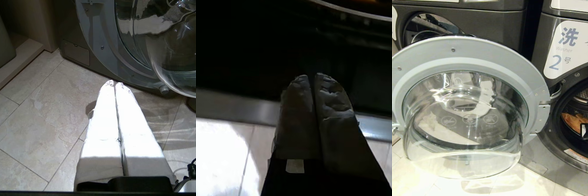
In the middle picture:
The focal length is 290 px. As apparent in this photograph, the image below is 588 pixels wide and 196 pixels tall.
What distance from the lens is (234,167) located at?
624 millimetres

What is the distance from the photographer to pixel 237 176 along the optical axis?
626 millimetres

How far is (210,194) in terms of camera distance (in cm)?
61.7

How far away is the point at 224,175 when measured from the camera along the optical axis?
2.034ft

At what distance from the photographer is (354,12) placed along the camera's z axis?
0.281 m
